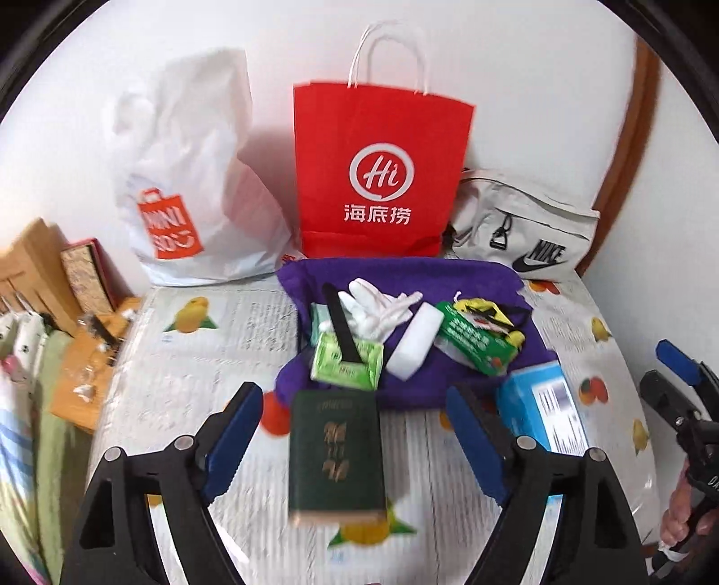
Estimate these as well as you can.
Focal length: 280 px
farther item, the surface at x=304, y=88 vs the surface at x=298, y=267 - the surface at x=298, y=267
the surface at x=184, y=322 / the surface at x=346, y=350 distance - 24.4 cm
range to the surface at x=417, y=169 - 32.6 cm
